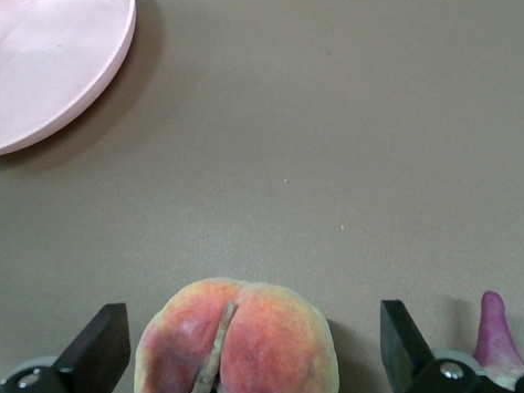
Which direction and how far sideways to align the fingertips with the peach at (238, 352) (centimetres)? Positive means right.
-0.5
Find the gripper-frame vertical offset from the pointing axis to the peach at (238, 352). I need it in centimetres. Count up as positive.
-0.9
How far away does the peach at (238, 352) sit from the point where this was shot (centimetres)?
15.1
